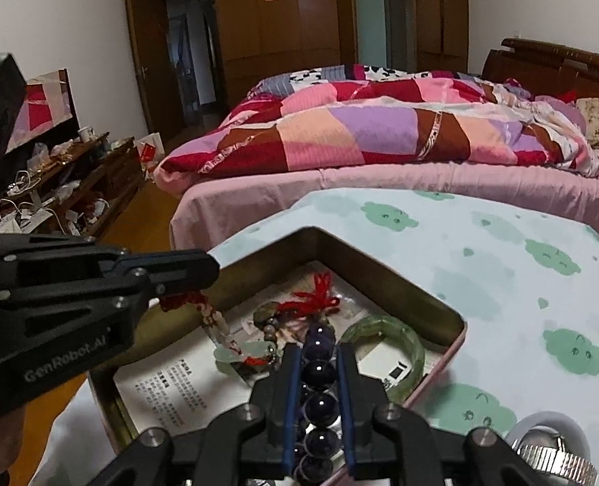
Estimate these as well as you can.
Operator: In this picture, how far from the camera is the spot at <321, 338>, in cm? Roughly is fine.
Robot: about 13 centimeters
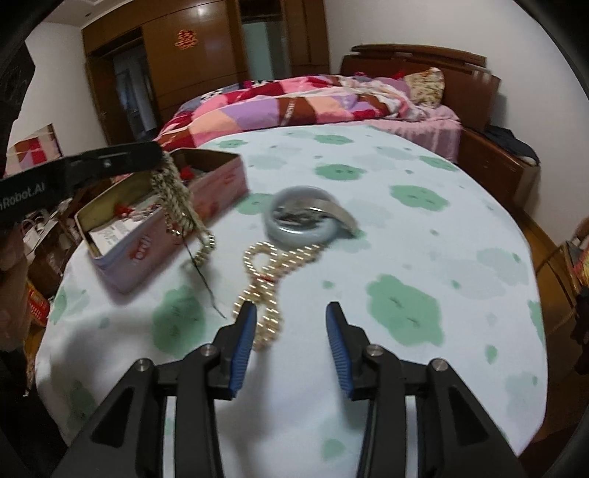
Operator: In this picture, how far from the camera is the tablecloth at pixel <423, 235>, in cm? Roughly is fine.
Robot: about 18 centimeters
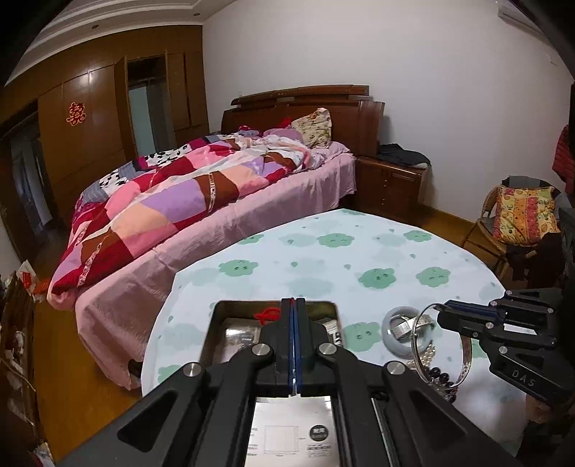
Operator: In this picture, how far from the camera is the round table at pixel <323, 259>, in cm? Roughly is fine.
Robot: about 38 centimeters
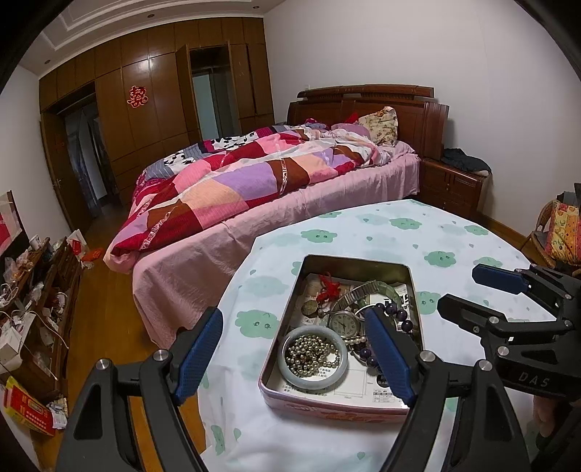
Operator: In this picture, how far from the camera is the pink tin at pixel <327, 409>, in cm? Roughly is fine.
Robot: about 15 centimeters
